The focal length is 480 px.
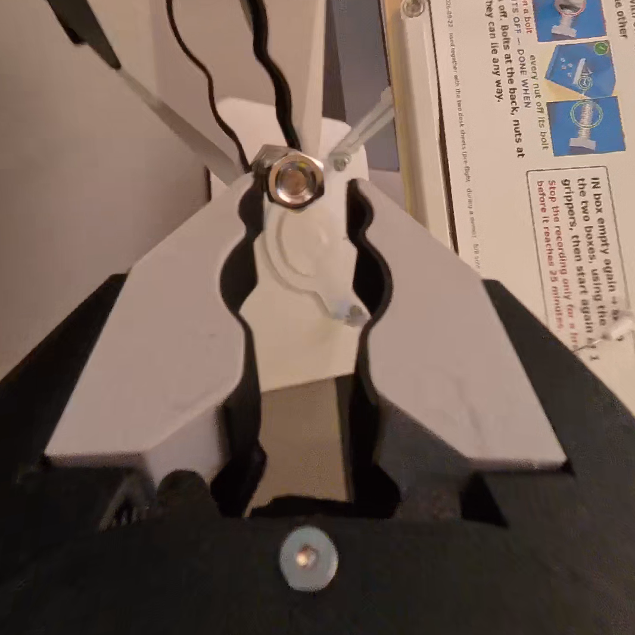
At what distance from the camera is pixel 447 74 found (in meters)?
0.240

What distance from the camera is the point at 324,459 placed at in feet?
1.343

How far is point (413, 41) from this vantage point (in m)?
0.226

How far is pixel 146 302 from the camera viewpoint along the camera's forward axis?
8.8 centimetres

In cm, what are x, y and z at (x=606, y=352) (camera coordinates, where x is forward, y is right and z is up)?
(24.1, 13.8, -1.3)

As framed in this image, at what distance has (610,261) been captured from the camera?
0.239 meters

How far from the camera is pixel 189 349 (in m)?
0.080

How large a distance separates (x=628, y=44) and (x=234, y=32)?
0.931 feet

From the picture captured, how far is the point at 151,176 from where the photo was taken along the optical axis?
1.053 ft

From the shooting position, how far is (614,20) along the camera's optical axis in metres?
0.234

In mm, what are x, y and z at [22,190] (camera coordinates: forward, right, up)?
(272, -176, 78)

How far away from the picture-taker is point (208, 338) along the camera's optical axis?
0.082m

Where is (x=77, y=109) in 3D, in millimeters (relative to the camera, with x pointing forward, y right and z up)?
(289, -157, 137)
